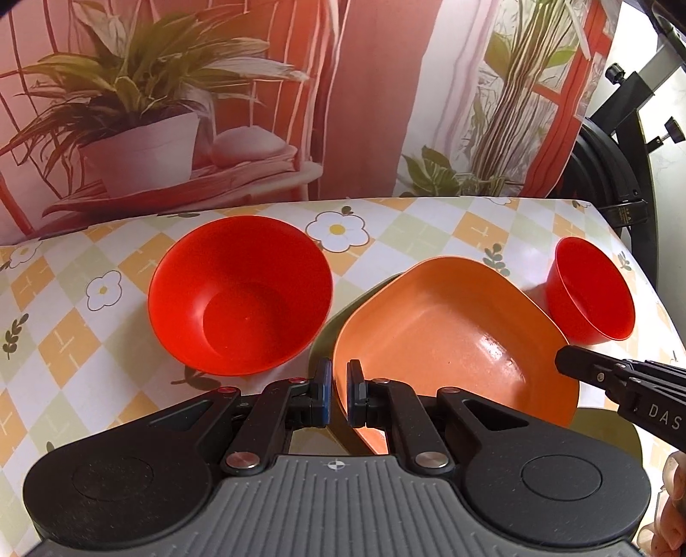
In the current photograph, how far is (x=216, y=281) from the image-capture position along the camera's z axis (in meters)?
0.235

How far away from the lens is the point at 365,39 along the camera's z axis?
0.266m

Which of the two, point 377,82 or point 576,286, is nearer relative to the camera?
point 576,286

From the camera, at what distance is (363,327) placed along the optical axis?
18.8 cm

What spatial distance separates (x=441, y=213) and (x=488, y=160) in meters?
0.247

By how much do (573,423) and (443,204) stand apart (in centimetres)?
26.8

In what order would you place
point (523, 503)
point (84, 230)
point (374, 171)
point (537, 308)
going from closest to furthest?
point (523, 503)
point (537, 308)
point (84, 230)
point (374, 171)

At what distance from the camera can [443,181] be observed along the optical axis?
48.0 centimetres

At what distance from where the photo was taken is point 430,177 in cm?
47.0

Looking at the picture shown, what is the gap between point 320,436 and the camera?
195 mm

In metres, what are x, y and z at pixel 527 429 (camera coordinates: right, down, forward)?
(0.047, 0.034, 0.064)

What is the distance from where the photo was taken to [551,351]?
0.183 metres

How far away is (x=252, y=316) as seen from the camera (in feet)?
0.769

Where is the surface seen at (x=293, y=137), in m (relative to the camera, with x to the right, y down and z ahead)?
(-0.052, -0.188, 0.363)

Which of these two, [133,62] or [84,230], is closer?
[133,62]

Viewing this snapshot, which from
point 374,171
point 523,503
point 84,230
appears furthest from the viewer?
point 374,171

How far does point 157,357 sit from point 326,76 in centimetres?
32.5

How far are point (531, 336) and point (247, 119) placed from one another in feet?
1.151

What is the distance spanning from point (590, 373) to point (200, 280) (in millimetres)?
276

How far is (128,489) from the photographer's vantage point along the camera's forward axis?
1.70 inches

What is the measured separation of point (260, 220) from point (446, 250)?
17.8 cm

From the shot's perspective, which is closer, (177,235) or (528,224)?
(177,235)

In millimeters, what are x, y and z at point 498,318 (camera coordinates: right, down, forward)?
(116, 20, 208)
